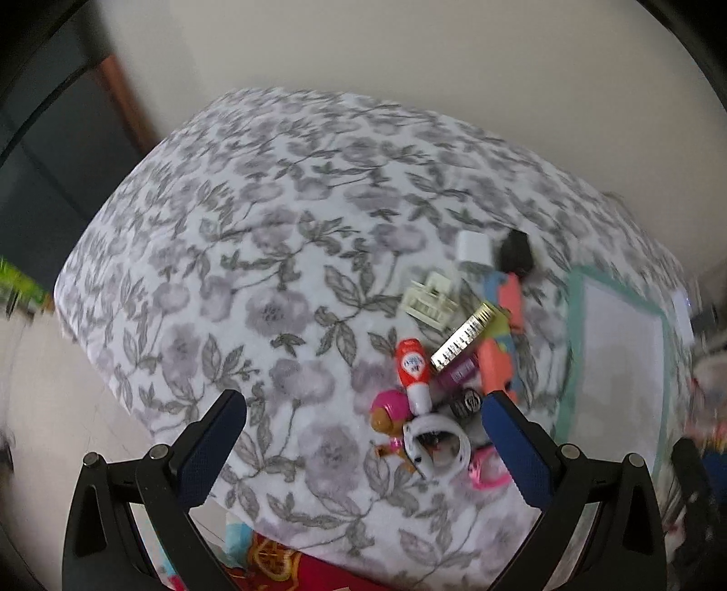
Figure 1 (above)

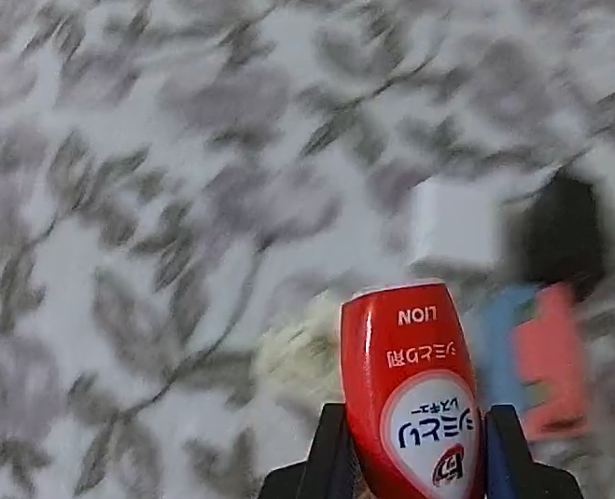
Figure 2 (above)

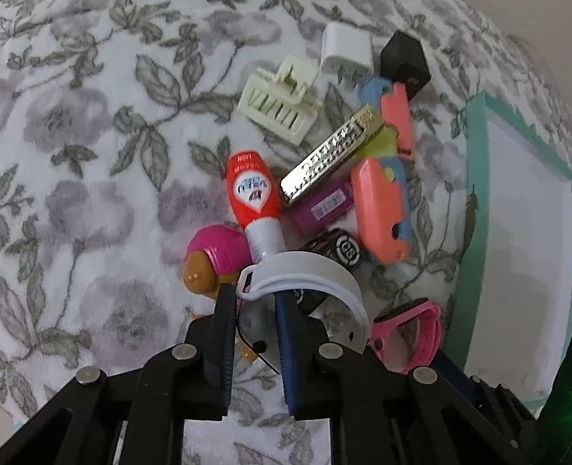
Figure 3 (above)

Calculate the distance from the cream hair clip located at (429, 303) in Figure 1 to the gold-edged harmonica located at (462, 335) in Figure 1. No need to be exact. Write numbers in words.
Forty millimetres.
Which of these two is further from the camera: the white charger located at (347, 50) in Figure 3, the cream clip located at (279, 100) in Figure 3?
The white charger.
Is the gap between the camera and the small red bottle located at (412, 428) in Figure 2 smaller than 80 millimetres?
No.
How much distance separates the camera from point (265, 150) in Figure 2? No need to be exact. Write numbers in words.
Two hundred eighty-seven millimetres.
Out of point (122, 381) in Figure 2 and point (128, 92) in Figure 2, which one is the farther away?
Point (128, 92) in Figure 2.
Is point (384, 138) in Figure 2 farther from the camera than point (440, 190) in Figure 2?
Yes.
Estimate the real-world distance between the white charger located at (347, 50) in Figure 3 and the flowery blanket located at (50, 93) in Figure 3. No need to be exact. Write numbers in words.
Two hundred thirty millimetres.
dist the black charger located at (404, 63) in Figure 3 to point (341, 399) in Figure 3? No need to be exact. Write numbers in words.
Two hundred twenty-seven millimetres.
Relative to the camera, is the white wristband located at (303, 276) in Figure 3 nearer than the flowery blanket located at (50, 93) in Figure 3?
Yes.
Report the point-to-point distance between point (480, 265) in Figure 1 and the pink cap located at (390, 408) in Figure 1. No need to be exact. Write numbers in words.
One hundred seventy-three millimetres.
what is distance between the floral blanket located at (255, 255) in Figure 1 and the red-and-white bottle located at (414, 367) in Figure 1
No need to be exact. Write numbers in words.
Two hundred nineteen millimetres.
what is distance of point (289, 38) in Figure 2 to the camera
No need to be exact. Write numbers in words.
Three hundred twenty-three millimetres.
